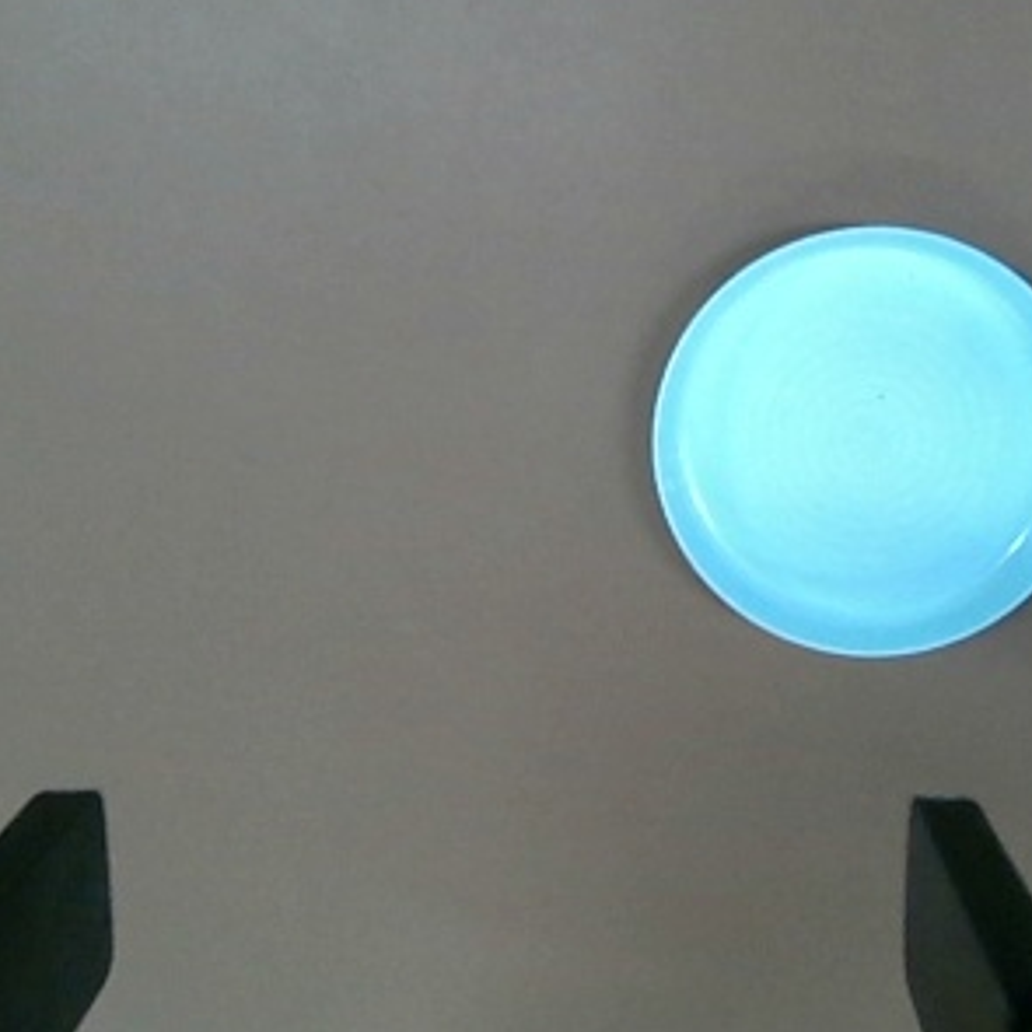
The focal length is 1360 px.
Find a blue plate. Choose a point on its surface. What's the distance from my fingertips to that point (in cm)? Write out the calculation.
Where the fingertips would meet: at (506, 874), depth ≈ 16.4 cm
Blue plate: at (872, 432), depth ≈ 58.7 cm
Ahead = object depth − fingertip depth = 58.7 − 16.4 = 42.3 cm
Right of the fingertips ≈ 13.2 cm
Down from the fingertips ≈ -3.2 cm
Total distance = √(ahead² + right² + down²) = √(42.3² + 13.2² + (-3.2)²) = 44.4 cm
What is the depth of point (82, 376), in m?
0.630
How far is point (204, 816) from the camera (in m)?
0.655
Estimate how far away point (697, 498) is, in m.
0.596
